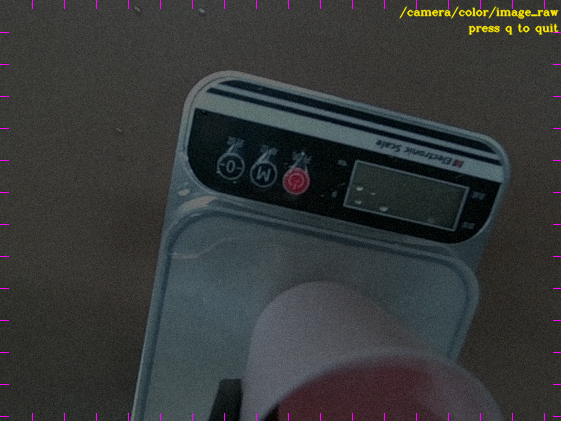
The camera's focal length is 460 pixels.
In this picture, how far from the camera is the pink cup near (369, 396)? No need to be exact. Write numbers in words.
nineteen centimetres
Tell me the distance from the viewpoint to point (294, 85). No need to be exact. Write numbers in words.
twenty-one centimetres
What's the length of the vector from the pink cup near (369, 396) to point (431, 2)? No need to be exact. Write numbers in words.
seventeen centimetres
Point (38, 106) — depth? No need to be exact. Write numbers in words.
twenty-one centimetres
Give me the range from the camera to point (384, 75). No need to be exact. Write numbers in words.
twenty-one centimetres
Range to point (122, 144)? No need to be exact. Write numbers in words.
twenty-two centimetres
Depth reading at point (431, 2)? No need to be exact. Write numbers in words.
twenty-one centimetres
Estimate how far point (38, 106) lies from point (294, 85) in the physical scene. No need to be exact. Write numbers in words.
twelve centimetres
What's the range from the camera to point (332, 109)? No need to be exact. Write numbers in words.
twenty centimetres
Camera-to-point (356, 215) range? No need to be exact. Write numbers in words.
twenty-one centimetres
